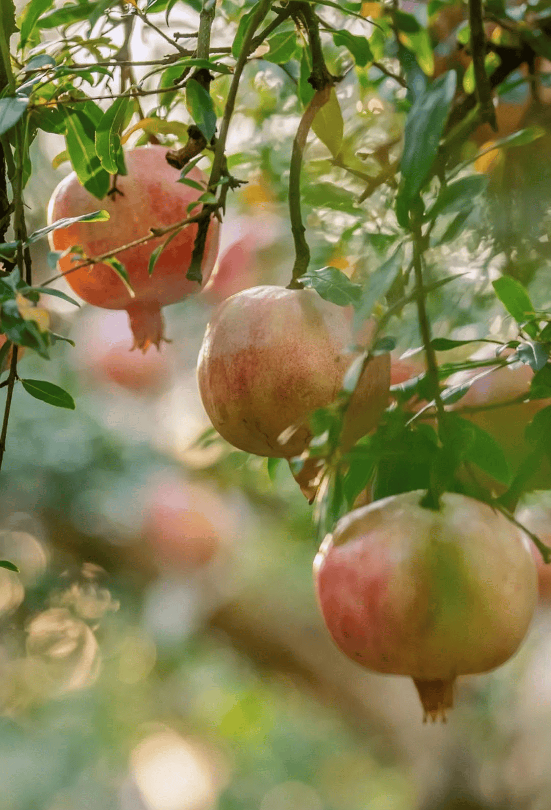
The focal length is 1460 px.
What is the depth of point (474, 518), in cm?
59.3
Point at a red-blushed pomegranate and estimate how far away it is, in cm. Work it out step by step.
Position in the image: (427, 590)
Endpoints: (314, 572), (532, 608)
Span in the image = sqrt((532 - 314)^2 + (608 - 572)^2) = 221 px
Actual span: about 8.9 cm
Depth = focal length * actual span / span in the image = 1460 * 8.9 / 221 = 58.8 cm
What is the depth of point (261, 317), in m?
0.634
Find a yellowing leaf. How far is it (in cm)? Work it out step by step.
Position in the image: (330, 124)
Endpoints: (331, 88), (333, 156)
Span in the image = sqrt((333 - 331)^2 + (156 - 88)^2) = 68 px
Actual span: about 3.3 cm
Depth = focal length * actual span / span in the image = 1460 * 3.3 / 68 = 70.9 cm
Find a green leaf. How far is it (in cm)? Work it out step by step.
Position in the image: (425, 134)
Endpoints: (404, 198), (449, 70)
Span in the image = sqrt((449 - 404)^2 + (198 - 70)^2) = 136 px
Actual span: about 5.0 cm
Depth = focal length * actual span / span in the image = 1460 * 5.0 / 136 = 53.7 cm
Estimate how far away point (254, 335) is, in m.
0.633
